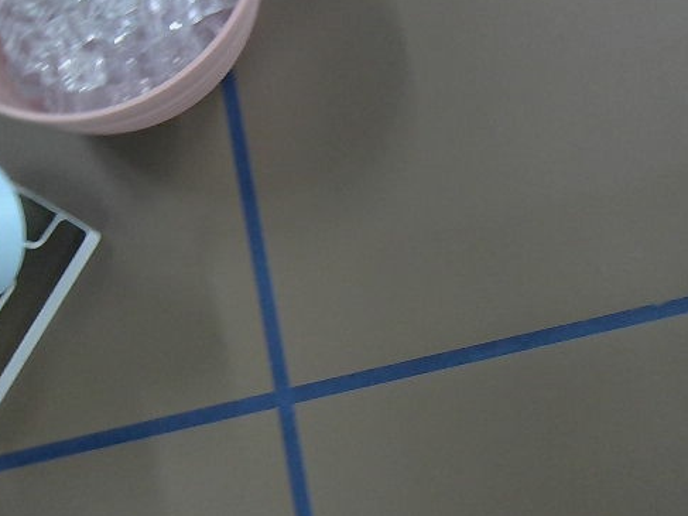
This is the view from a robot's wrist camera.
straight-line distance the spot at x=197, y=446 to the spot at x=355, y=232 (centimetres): 16.3
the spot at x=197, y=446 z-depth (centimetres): 40.2
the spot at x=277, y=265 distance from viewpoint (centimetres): 41.3
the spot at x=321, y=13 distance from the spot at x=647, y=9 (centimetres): 21.0
